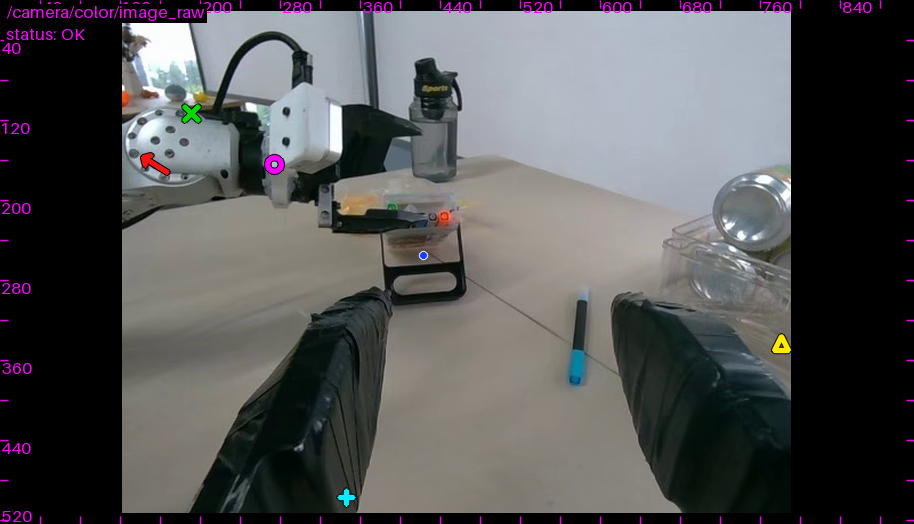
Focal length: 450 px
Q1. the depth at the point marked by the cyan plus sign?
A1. 0.068m

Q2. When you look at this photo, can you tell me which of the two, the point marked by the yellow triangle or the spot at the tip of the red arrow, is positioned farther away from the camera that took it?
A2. The point marked by the yellow triangle

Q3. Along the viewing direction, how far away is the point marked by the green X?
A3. 0.299m

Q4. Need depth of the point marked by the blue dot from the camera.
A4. 0.438m

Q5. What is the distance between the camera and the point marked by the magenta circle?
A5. 0.294m

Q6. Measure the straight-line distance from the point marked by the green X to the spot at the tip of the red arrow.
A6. 0.043m

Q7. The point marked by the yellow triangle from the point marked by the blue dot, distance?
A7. 0.305m

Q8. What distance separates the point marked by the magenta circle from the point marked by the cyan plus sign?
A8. 0.268m

